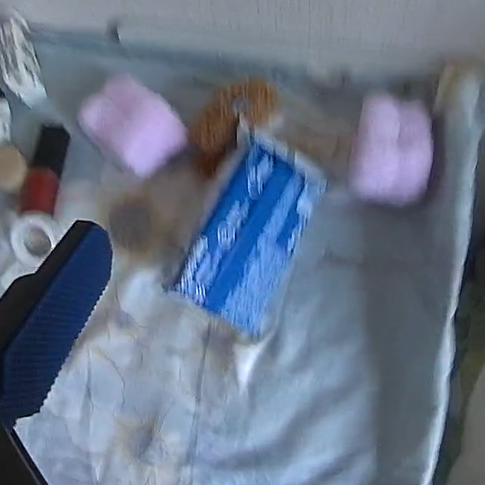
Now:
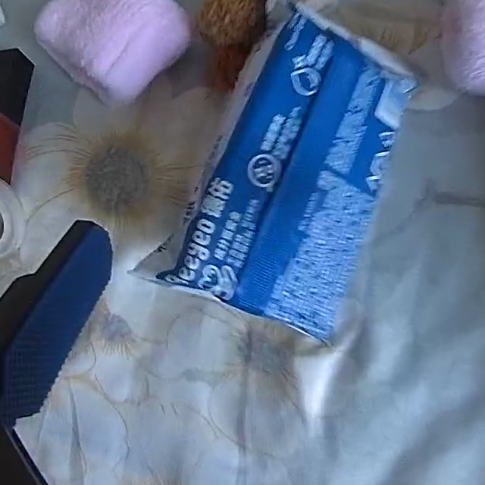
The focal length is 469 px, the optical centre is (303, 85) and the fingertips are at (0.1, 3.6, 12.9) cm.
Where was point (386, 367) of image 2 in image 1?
[289, 359]
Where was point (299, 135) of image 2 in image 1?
[249, 213]
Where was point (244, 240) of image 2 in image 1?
[212, 272]
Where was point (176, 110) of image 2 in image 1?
[173, 186]
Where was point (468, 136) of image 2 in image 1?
[357, 222]
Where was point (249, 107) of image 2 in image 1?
[221, 195]
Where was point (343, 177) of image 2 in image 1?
[272, 241]
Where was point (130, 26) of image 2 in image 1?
[147, 128]
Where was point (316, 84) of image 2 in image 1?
[261, 189]
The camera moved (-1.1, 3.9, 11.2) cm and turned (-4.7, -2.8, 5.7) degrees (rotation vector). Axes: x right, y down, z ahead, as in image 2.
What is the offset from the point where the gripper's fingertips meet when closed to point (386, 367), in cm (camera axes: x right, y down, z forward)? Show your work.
Match in image 1: (289, 359)
Lens distortion: too large to triangulate
Estimated depth: about 14.5 cm
Right of the camera: about 3.0 cm
Down from the camera: about 10.2 cm
From the fingertips = (right, down, depth) - fingertips = (3.0, 10.2, 14.5) - (0.1, 3.6, 12.9) = (2.9, 6.6, 1.6) cm
Between the fingers? no
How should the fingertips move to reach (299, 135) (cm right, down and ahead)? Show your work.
Match in image 1: (249, 213)
Lens distortion: too large to triangulate
Estimated depth: about 15.8 cm
Right of the camera = (x - centre x) * depth / focal length = (299 - 303) * 15.8 / 469 = -0.1 cm
Down from the camera = (y - centre y) * depth / focal length = (135 - 85) * 15.8 / 469 = 1.7 cm
From the fingertips = (right, down, depth) - fingertips = (-0.1, 1.7, 15.8) - (0.1, 3.6, 12.9) = (-0.2, -1.9, 2.9) cm
Between the fingers? no
